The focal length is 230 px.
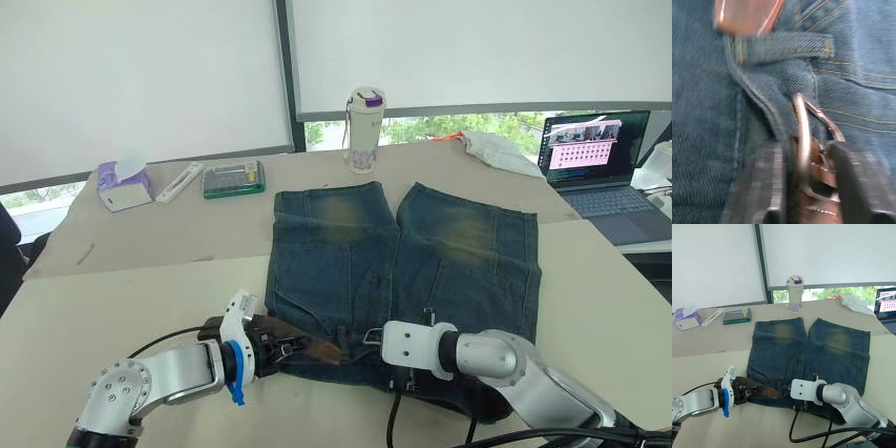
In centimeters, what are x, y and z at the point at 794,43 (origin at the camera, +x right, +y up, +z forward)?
(0.6, 3.7, 12.7)

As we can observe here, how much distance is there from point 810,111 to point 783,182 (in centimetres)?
4.6

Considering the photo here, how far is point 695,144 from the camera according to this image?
0.096m

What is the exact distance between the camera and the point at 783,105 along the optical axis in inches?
3.99

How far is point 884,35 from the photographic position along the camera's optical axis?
0.163 m

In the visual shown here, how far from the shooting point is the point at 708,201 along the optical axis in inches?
3.55

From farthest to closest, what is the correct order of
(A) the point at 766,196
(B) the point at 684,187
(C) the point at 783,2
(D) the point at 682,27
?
(C) the point at 783,2
(D) the point at 682,27
(B) the point at 684,187
(A) the point at 766,196

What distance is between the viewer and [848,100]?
0.131 meters

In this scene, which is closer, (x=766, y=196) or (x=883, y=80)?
(x=766, y=196)

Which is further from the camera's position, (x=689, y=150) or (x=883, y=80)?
(x=883, y=80)

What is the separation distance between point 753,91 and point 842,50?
0.208 ft

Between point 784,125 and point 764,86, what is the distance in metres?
0.027

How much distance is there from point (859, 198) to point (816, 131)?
0.150ft

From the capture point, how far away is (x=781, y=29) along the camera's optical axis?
13.3cm

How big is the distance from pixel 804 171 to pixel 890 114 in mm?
82

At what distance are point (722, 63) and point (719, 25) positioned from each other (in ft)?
0.068

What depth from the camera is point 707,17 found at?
11.8 centimetres

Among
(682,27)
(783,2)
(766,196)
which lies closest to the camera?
(766,196)

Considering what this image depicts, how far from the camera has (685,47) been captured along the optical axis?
0.355 ft

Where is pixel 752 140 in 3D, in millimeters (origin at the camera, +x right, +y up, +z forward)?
(-14, -13, 106)

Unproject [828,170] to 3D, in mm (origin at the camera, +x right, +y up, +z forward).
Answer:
(18, -24, 93)

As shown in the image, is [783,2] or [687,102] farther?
[783,2]

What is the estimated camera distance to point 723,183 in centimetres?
9.5
